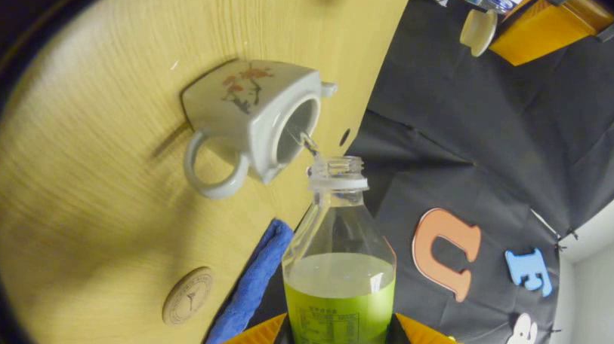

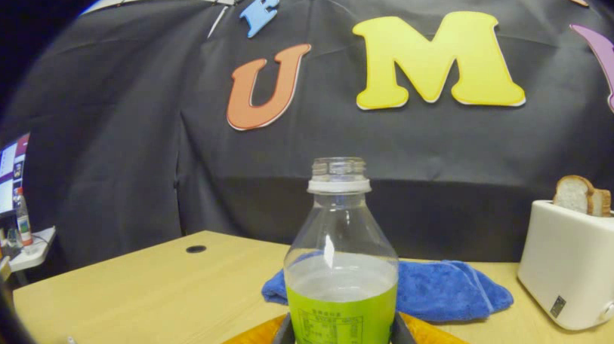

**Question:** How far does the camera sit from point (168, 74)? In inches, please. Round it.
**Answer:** 37

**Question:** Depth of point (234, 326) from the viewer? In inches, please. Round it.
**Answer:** 9

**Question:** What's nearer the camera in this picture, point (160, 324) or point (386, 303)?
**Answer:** point (386, 303)

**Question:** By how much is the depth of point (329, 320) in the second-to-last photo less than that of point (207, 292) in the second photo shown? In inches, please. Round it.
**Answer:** 10

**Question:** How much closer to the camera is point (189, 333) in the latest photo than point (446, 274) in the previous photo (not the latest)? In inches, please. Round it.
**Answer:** 16

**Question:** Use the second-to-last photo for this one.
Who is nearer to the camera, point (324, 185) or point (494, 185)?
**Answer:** point (324, 185)

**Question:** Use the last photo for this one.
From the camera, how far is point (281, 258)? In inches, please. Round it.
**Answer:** 19

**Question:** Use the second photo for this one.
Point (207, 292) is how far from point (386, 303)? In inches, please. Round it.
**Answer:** 14

